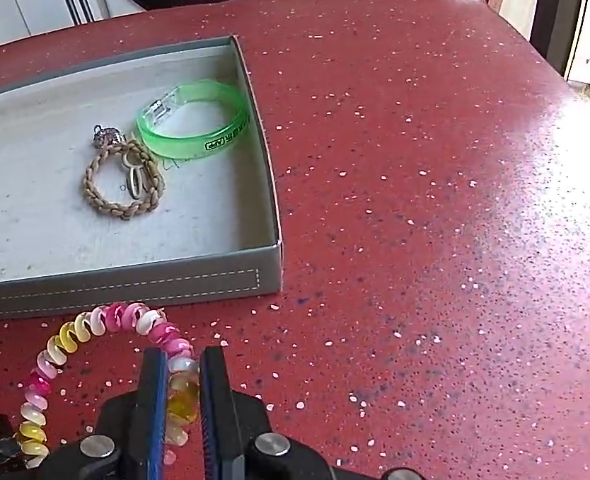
Looking at this photo, what's the depth of pixel (508, 27)? I need it in inches. Tell me briefly. -> Looks like 16.2 in.
Looking at this photo, what's the depth of pixel (316, 135)? I need it in inches. Tell me briefly. -> Looks like 11.2 in.
Looking at this photo, what's the depth of pixel (245, 321)? I need it in inches. Tell me briefly. -> Looks like 7.9 in.
Looking at this photo, what's the depth of pixel (496, 113)? I need it in inches. Tell me briefly. -> Looks like 12.0 in.
